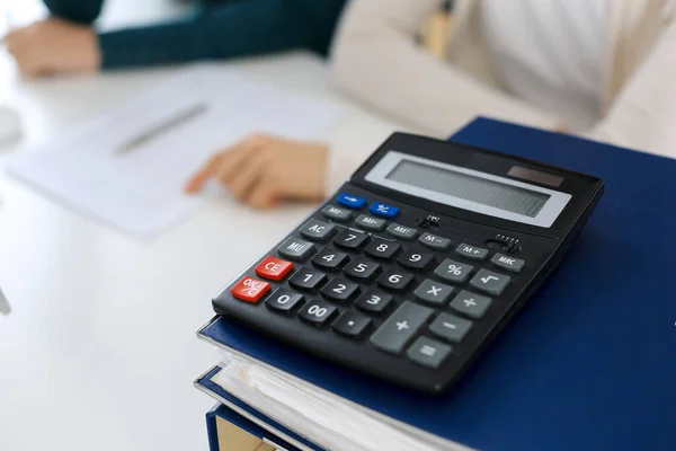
Operator: For real, which is bigger: the document on desk or the calculator lcd display?
Robot: The document on desk
Operator: How wide do my fingers need to spread to hold the pen on paper at column 162, row 129?
Robot: 1.0 centimetres
Operator: Exceeds 7.9 centimetres in width: the black calculator? Reply YES or NO.
Robot: YES
